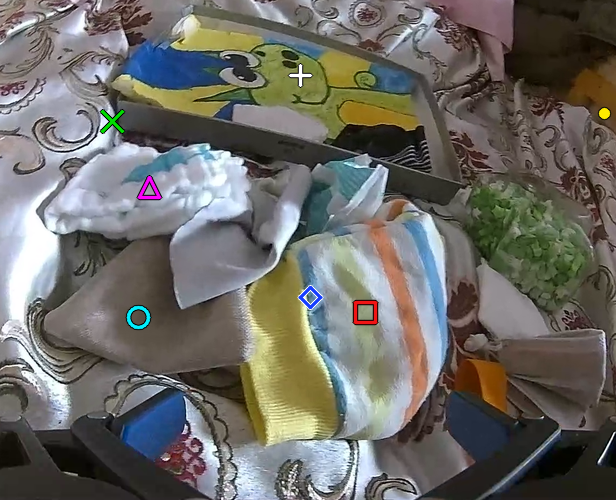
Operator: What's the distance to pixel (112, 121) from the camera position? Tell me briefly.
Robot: About 12.6 in from the camera.
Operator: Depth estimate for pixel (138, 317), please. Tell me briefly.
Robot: Its depth is about 7.0 in.
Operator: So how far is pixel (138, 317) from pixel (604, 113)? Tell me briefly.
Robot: My estimate is 32.8 in.
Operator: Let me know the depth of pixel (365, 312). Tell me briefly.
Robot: That's 7.8 in.
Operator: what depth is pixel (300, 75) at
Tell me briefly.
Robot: About 19.1 in.
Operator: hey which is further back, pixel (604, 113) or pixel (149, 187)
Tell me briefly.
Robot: Pixel (604, 113) sits farther back.
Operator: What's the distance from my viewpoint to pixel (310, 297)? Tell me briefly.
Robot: 7.7 in or so.
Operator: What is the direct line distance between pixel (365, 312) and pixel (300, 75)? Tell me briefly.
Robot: ~15.2 in
